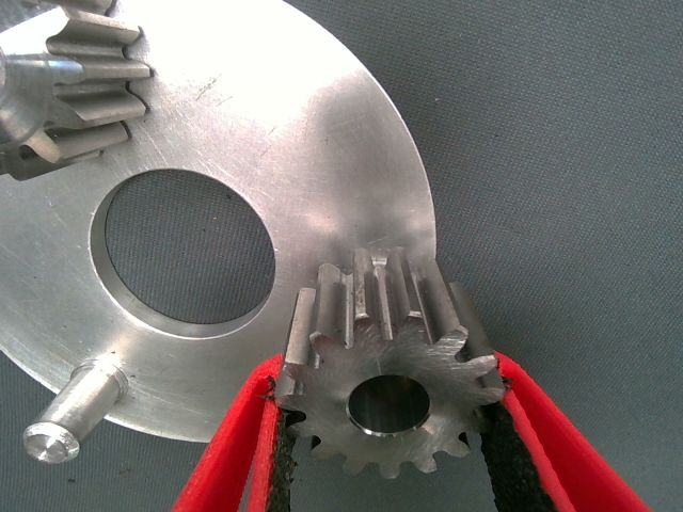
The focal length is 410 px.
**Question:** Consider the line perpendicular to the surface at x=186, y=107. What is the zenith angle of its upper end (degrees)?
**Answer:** 1°.

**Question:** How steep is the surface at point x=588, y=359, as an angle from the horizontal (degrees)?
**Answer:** 0°.

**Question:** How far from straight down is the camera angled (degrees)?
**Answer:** 23°.

